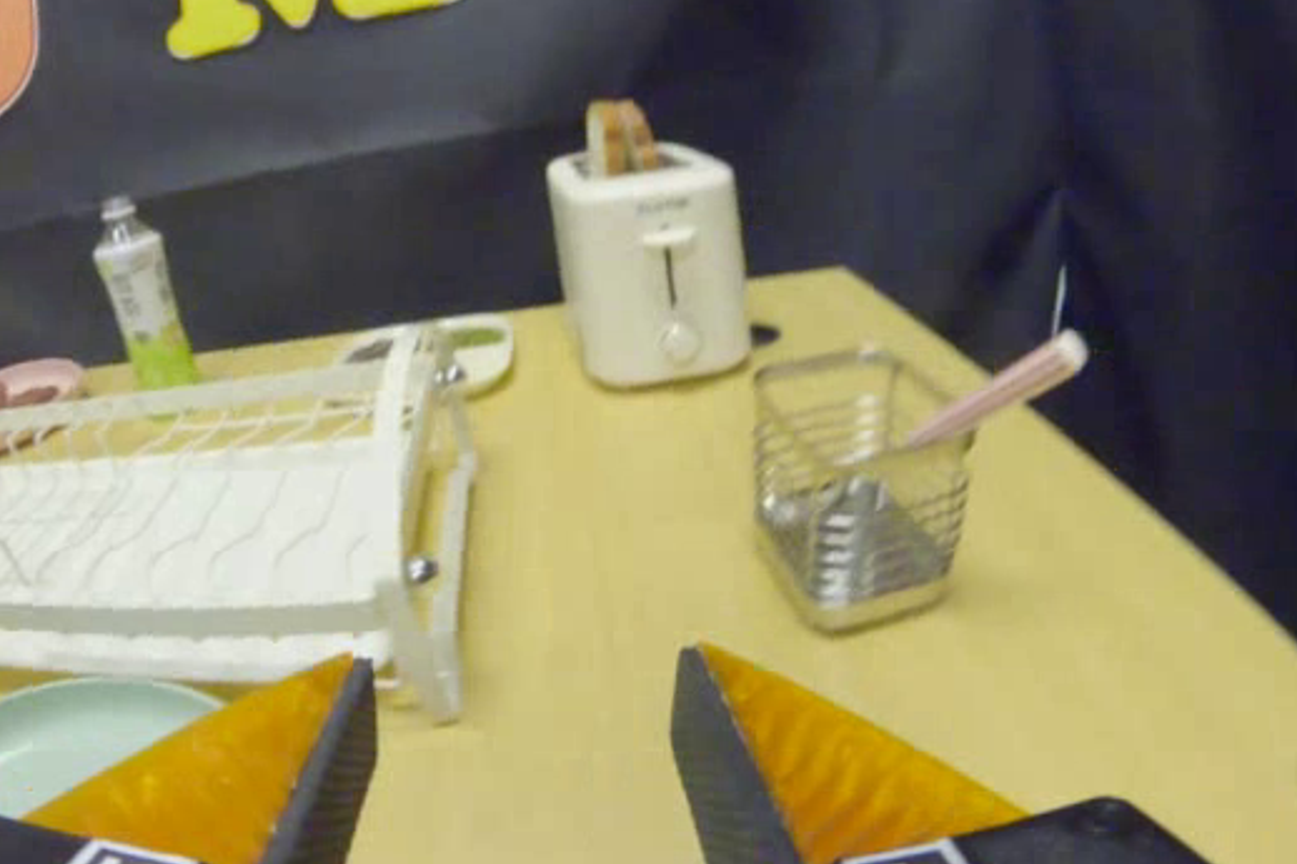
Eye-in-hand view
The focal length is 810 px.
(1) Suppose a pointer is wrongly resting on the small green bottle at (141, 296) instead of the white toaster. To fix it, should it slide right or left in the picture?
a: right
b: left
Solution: a
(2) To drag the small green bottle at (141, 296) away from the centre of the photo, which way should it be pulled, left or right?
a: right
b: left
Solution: b
